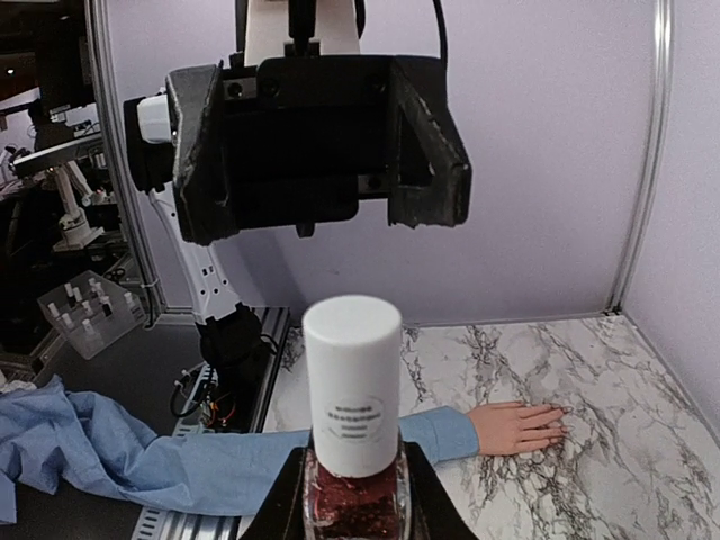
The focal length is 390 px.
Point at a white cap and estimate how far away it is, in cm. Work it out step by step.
Position in the image: (351, 331)
Edge pixels: (309, 387), (398, 387)
Size in the image = 398 - 309 = 89 px
Physical size ≈ 1.4 cm
Depth = focal length · physical size / size in the image = 390 · 1.4 / 89 = 6.1 cm
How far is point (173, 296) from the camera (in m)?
0.781
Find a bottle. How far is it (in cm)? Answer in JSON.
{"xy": [356, 492], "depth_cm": 6.3}
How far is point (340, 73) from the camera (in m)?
0.134
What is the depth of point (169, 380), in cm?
60.0
